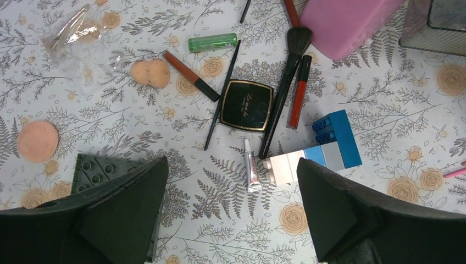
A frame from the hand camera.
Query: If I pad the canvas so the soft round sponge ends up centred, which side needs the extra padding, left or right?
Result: Left.
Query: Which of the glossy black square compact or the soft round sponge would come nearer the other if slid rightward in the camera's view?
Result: The soft round sponge.
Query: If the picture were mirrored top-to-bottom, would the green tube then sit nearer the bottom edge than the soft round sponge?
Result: Yes.
